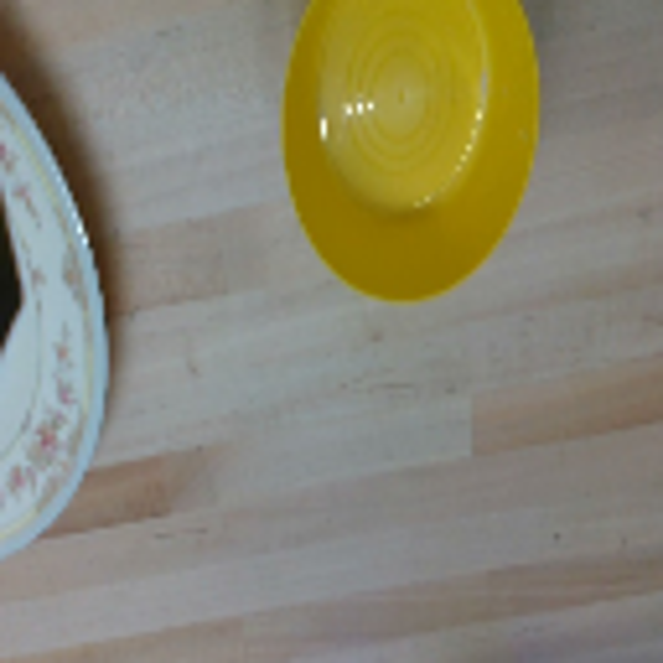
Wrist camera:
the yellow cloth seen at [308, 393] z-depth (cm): Not visible.
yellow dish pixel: [411, 137]
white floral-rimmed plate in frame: YES.
